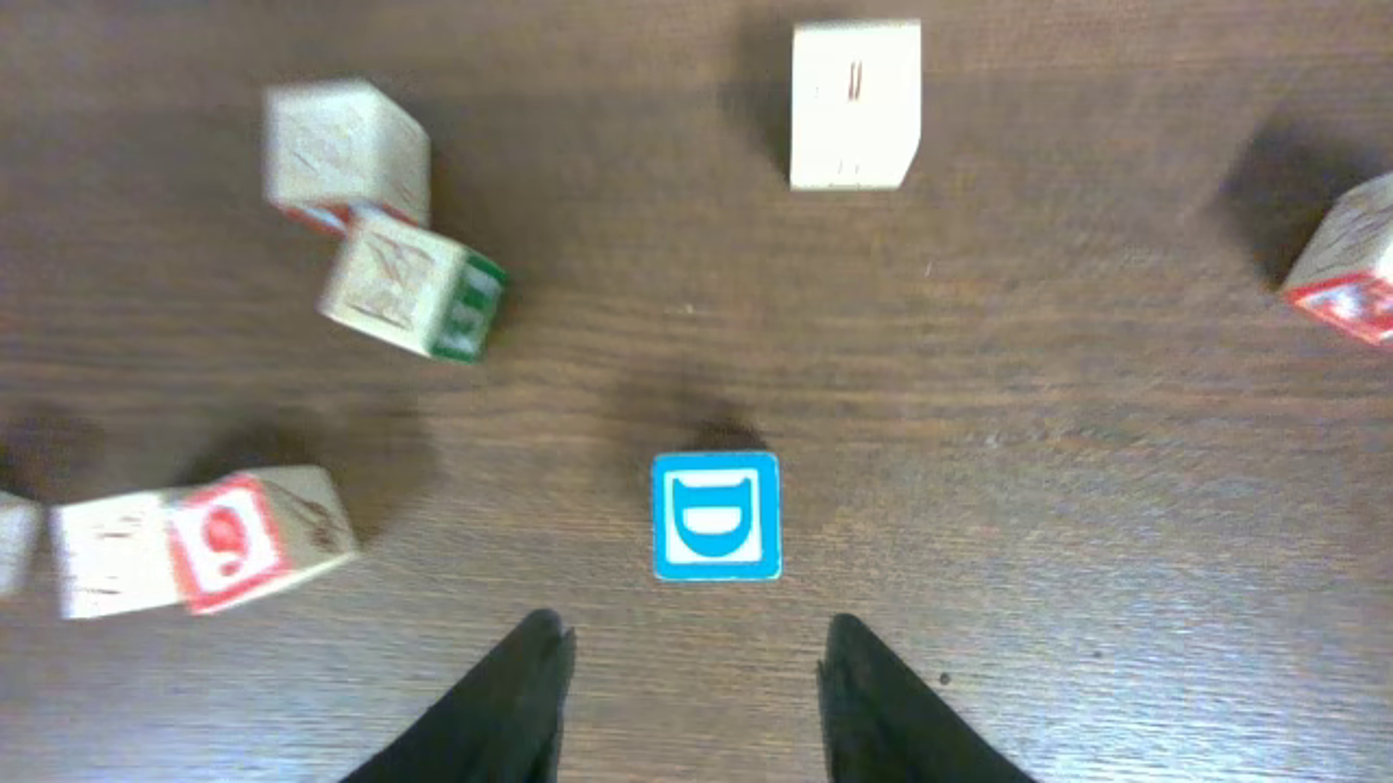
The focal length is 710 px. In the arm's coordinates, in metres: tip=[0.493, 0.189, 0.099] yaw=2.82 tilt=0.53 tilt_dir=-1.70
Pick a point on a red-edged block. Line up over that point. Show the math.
Red-edged block: pixel (257, 529)
Going straight down, the gripper lands at: (725, 563)
Error right in the picture: about -0.122 m
Error up in the picture: about 0.005 m
Picture right, in the arm's axes = (cos(yaw), sin(yaw)) = (cos(2.82), sin(2.82)) = (-0.949, 0.316)
Picture up, in the arm's axes = (-sin(yaw), cos(yaw)) = (-0.316, -0.949)
Move = error right * picture right + error up * picture up = -0.122 * (-0.949, 0.316) + 0.005 * (-0.316, -0.949) = (0.114, -0.043) m
New position = tip + move = (0.493, 0.189) + (0.114, -0.043) = (0.607, 0.146) m
Length of the move = sqrt(0.114^2 + (-0.043)^2) = 0.122 m
Lined up already (within 0.02 m)? 0.122 >= 0.02, so no
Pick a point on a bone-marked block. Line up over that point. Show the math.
Bone-marked block: pixel (344, 142)
Going straight down, the gripper lands at: (725, 563)
Error right in the picture: about -0.101 m
Error up in the picture: about 0.108 m
Picture right, in the arm's axes = (cos(yaw), sin(yaw)) = (cos(2.82), sin(2.82)) = (-0.949, 0.316)
Picture up, in the arm's axes = (-sin(yaw), cos(yaw)) = (-0.316, -0.949)
Move = error right * picture right + error up * picture up = -0.101 * (-0.949, 0.316) + 0.108 * (-0.316, -0.949) = (0.062, -0.134) m
New position = tip + move = (0.493, 0.189) + (0.062, -0.134) = (0.555, 0.055) m
Length of the move = sqrt(0.062^2 + (-0.134)^2) = 0.148 m
Lined up already (within 0.02 m)? 0.148 >= 0.02, so no
